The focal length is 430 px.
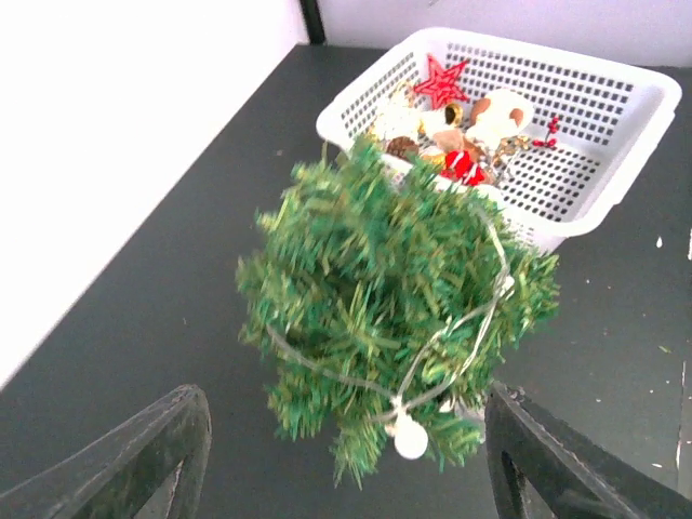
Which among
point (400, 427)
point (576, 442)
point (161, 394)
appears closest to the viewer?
point (576, 442)

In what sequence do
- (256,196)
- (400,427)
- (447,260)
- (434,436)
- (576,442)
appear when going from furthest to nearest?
(256,196), (434,436), (447,260), (400,427), (576,442)

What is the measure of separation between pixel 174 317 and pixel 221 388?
0.414ft

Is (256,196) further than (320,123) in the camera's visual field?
Yes

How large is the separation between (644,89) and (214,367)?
0.584 m

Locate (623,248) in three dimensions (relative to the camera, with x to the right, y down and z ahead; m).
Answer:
(0.309, -0.016, 0.472)

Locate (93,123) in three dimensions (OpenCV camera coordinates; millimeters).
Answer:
(-330, -180, 545)

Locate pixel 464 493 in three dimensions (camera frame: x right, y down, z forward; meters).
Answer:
(0.102, 0.202, 0.368)

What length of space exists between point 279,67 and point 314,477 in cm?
73.7

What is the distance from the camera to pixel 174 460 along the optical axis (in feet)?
0.256

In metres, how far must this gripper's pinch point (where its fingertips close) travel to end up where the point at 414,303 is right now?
0.115

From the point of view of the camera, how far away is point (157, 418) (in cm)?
7.3

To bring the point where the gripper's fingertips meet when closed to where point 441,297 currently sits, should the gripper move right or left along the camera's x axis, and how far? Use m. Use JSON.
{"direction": "right", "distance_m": 0.044}

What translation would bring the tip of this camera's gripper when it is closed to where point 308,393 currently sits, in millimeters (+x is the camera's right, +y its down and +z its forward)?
(-24, 45, 159)

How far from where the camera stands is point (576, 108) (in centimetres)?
53.7

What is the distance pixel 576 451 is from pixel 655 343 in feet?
1.437

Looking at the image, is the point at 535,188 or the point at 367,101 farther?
the point at 367,101

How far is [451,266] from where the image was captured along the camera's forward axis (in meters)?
0.231

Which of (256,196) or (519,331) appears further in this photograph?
(256,196)

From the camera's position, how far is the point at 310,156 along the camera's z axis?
2.173ft

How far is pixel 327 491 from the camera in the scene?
0.391m

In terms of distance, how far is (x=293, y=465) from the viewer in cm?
41.0

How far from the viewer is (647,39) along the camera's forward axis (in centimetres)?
66.5

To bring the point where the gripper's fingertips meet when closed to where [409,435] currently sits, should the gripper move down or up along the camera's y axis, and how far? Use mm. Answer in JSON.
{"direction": "down", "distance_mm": 49}

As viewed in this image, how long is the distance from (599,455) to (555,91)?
594 millimetres

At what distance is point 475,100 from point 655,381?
0.432 meters

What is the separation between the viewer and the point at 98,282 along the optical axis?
59.6 centimetres
